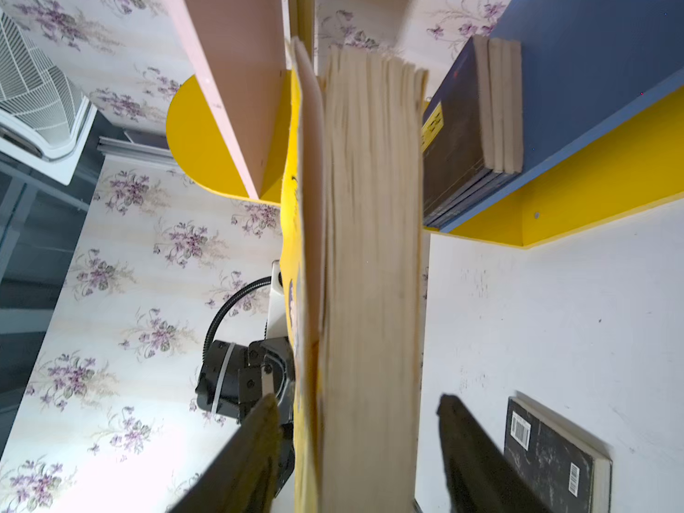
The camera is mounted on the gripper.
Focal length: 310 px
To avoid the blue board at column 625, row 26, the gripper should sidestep left.
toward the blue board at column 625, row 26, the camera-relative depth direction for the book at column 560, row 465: closer
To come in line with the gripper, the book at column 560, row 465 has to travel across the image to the left.
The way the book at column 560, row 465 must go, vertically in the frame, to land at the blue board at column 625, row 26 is up.
